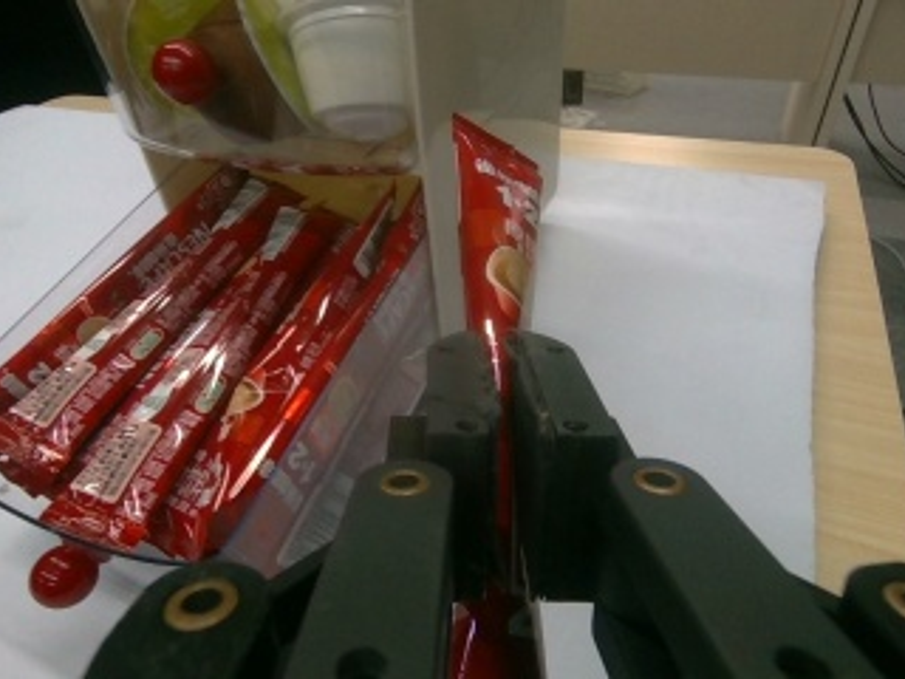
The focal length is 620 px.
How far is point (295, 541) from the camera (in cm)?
17.5
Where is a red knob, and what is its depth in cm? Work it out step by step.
Position in the image: (185, 77)
Endpoints: (164, 91), (204, 51)
Apparent span = √((204 - 164)² + (91 - 51)²) = 57 px
True span ≈ 1.6 cm
Depth = focal length · true span / apparent span = 620 · 1.6 / 57 = 17.4 cm
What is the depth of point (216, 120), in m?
0.198
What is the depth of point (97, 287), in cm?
22.0
